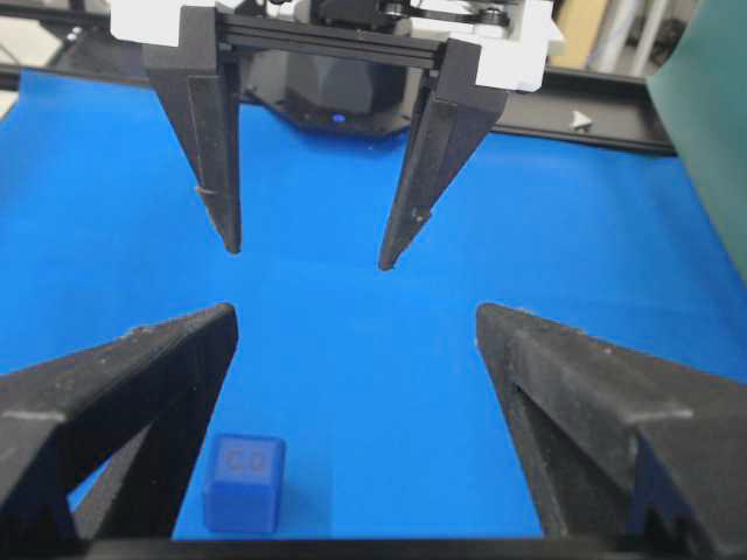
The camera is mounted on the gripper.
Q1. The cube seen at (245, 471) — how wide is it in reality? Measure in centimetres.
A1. 3.8

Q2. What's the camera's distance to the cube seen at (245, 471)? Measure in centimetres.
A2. 39.3

